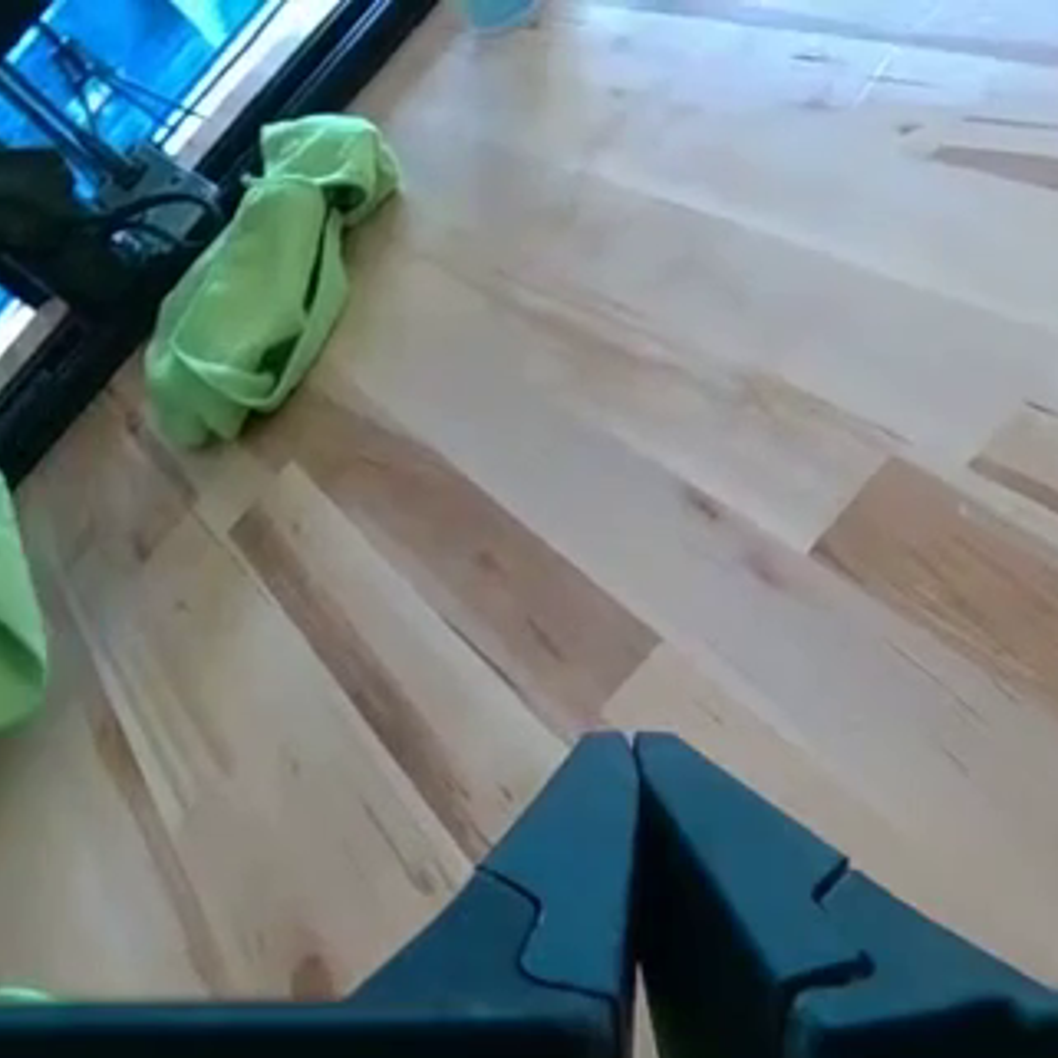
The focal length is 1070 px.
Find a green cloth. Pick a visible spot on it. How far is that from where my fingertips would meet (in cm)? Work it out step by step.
Where the fingertips would meet: at (645, 778), depth ≈ 10.9 cm
Green cloth: at (252, 308), depth ≈ 50.3 cm
Forward = object depth - fingertip depth = 50.3 - 10.9 = 39.4 cm
Right of the fingertips ≈ -14.7 cm
Down from the fingertips ≈ -15.4 cm
Total distance = √(forward² + right² + down²) = √(39.4² + (-14.7)² + (-15.4)²) = 44.8 cm
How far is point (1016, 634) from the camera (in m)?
0.260
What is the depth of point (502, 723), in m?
0.338
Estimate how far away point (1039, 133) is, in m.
0.331
